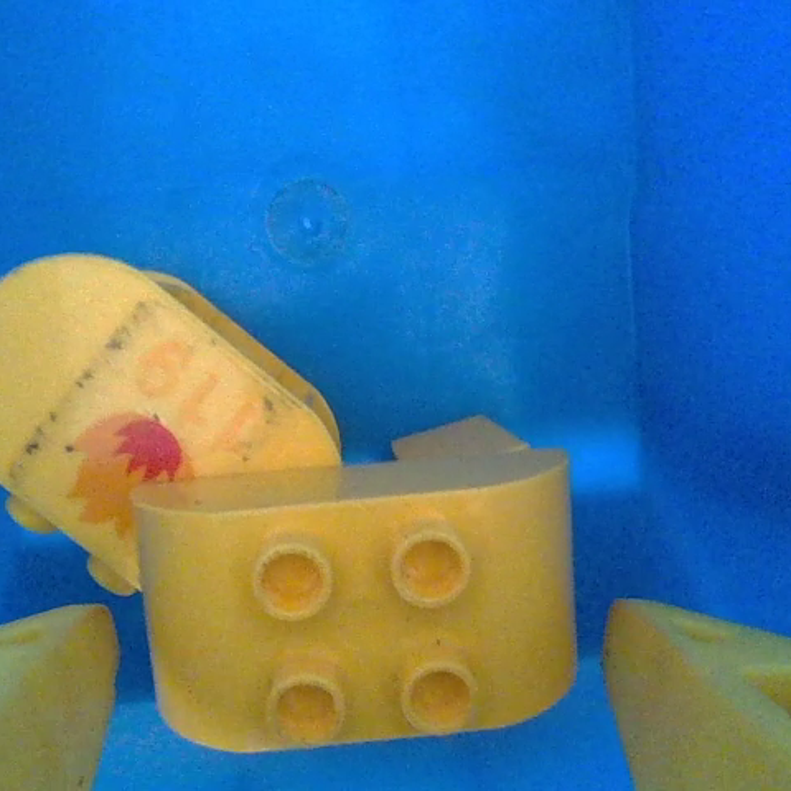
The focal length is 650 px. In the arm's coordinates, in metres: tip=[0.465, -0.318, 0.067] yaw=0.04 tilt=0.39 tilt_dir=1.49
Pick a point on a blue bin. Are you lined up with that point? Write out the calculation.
Blue bin: pixel (567, 221)
Going straight down, the gripper lands at: (356, 639)
Gap right in the image ≈ 0.042 m
Gap up in the image ≈ 0.066 m
Image right, in the arm's axes = (cos(yaw), sin(yaw)) = (cos(0.04), sin(0.04)) = (0.999, 0.040)
Image up, in the arm's axes = (-sin(yaw), cos(yaw)) = (-0.040, 0.999)
Move = gap right · image right + gap up · image up = 0.042 · (0.999, 0.040) + 0.066 · (-0.040, 0.999) = (0.039, 0.068) m
Goal = tip + move = (0.465, -0.318) + (0.039, 0.068) = (0.504, -0.250) m
Length of the move = √(0.039² + 0.068²) = 0.078 m
Lined up (within 0.02 m)? 0.078 ≥ 0.02, so no
